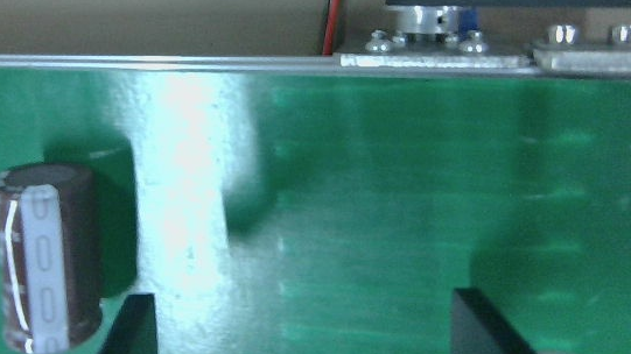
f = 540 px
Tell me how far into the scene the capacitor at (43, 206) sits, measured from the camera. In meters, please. about 0.156 meters
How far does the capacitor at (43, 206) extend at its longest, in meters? about 0.058 meters
